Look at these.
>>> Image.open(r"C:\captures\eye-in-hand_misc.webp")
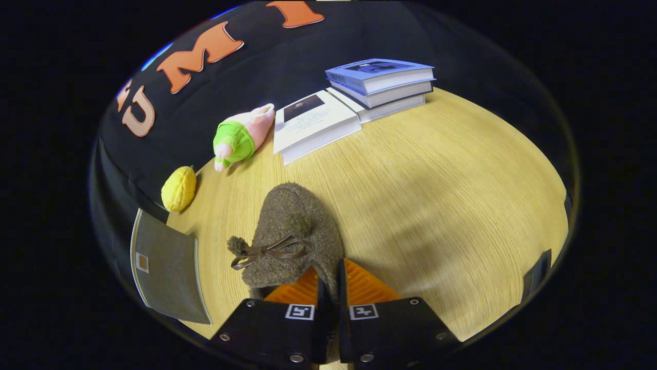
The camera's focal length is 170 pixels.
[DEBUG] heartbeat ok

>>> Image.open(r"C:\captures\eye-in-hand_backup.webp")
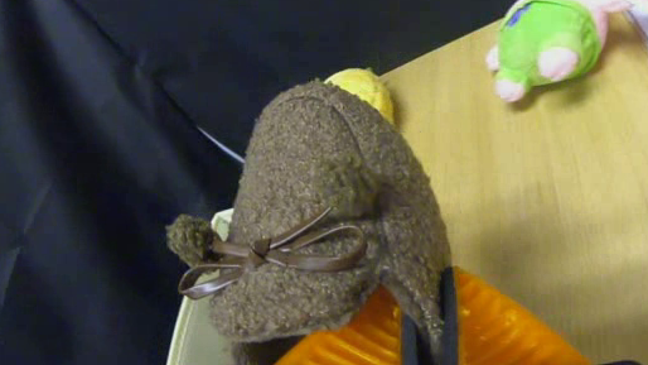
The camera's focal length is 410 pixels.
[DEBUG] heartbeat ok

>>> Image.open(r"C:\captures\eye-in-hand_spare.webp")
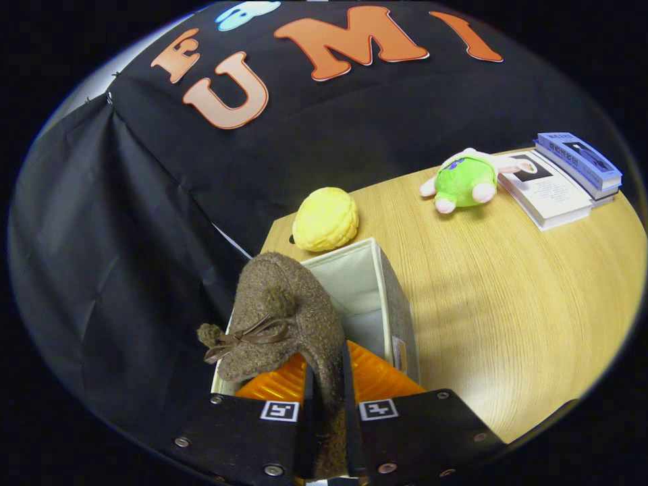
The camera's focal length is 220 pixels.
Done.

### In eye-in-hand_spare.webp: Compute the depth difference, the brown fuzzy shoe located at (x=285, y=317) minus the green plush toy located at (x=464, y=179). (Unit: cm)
approximately -19.6 cm

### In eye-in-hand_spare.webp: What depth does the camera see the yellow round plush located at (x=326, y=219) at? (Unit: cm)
approximately 45.1 cm

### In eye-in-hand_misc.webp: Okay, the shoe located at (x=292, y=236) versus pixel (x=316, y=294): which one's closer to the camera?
pixel (x=316, y=294)

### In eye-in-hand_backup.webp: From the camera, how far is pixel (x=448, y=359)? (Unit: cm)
approximately 9.1 cm

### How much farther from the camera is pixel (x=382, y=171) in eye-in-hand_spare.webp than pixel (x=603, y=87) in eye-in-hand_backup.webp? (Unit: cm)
30.3 cm

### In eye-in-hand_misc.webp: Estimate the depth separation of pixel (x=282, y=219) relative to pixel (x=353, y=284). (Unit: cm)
approximately 4.5 cm

